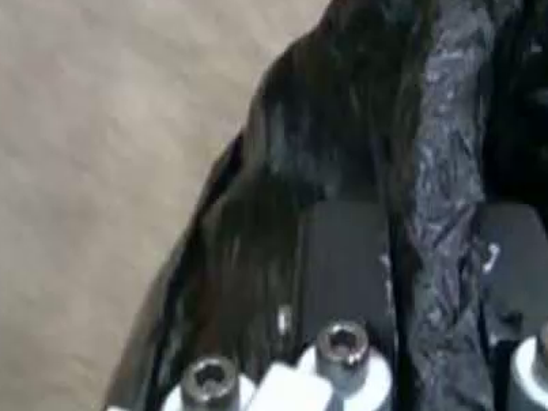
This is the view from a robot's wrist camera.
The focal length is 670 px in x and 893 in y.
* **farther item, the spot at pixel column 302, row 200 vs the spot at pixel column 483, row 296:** the spot at pixel column 302, row 200
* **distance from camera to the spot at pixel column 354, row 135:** 134 millimeters
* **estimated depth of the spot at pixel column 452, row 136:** 110 millimeters
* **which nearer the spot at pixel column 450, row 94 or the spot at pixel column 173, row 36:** the spot at pixel column 450, row 94
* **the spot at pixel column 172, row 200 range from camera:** 542 millimeters
